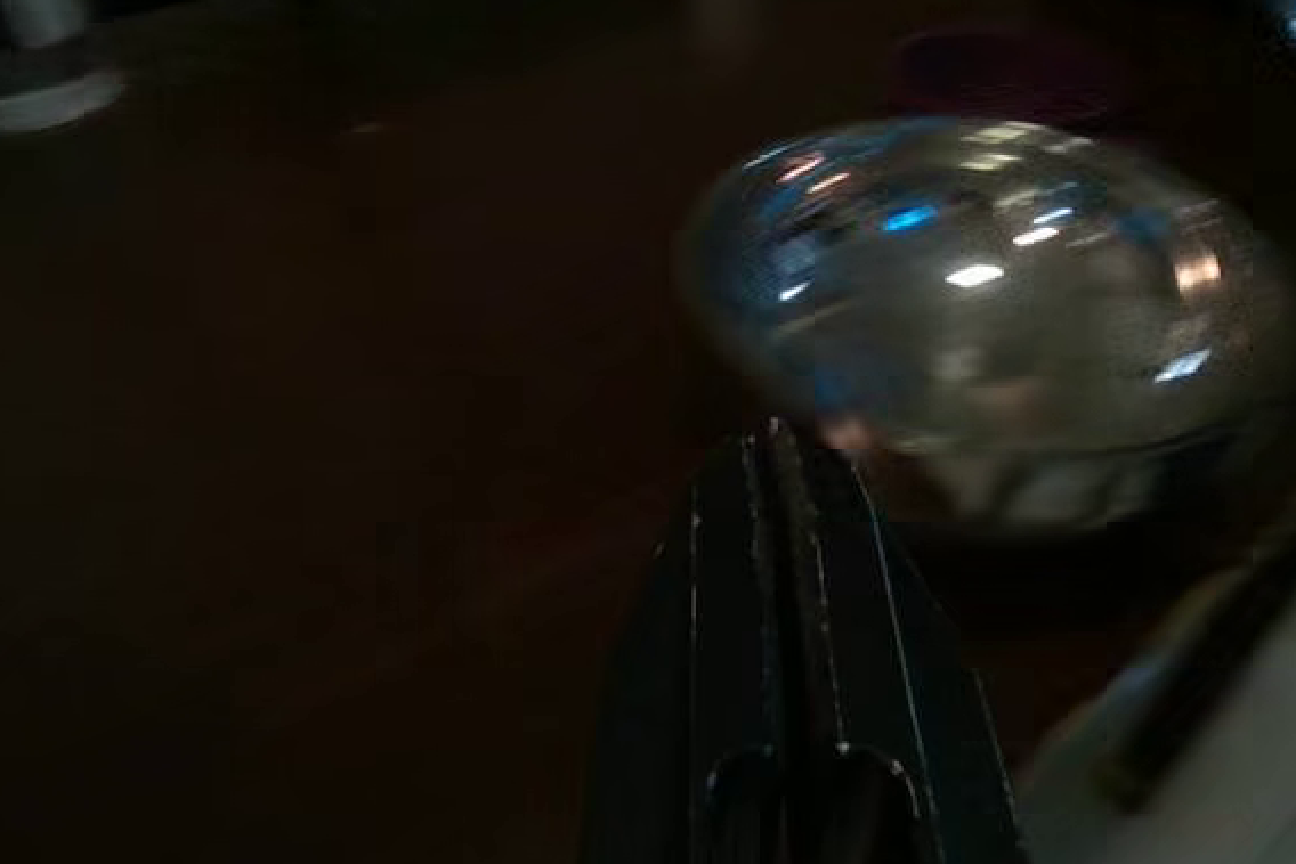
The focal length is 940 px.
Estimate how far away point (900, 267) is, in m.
0.280
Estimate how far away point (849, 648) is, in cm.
7.3
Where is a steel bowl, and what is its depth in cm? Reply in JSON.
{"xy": [966, 238], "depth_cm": 29.9}
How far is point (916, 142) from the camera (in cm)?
31.5
